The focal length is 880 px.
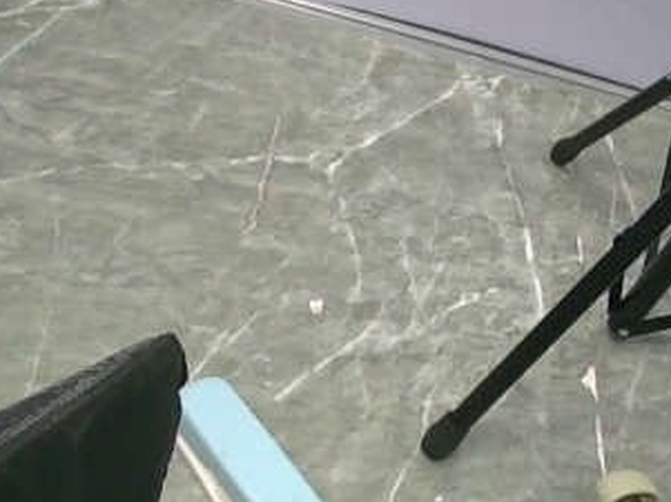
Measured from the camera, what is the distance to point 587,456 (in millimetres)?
498

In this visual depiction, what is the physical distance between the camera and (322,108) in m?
0.636

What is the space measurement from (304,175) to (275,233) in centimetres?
5.6

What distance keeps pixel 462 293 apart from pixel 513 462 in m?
0.119

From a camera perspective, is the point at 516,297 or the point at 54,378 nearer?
the point at 54,378

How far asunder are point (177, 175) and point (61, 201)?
70 millimetres

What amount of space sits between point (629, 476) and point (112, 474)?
293mm

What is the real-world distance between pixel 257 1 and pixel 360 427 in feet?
1.213

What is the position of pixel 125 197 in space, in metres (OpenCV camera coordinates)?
(-0.123, -0.032, 0.548)

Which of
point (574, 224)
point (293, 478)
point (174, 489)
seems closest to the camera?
point (293, 478)

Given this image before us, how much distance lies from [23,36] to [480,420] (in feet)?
1.290

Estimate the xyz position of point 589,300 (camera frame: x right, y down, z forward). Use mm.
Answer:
(125, 24, 419)

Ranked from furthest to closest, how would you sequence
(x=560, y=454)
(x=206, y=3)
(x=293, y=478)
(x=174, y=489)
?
(x=206, y=3)
(x=560, y=454)
(x=174, y=489)
(x=293, y=478)

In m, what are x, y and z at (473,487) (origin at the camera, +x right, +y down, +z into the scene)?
(0.076, 0.129, 0.471)

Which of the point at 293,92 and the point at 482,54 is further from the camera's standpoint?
the point at 482,54

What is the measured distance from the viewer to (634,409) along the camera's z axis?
0.526m

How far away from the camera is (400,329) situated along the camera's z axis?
528mm

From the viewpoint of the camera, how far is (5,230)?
516 millimetres

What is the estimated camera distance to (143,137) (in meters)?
0.582

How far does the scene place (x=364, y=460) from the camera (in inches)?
18.46

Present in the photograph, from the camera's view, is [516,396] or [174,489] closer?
[174,489]

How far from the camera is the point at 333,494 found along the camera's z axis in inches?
17.86

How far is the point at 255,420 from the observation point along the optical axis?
42.3 cm
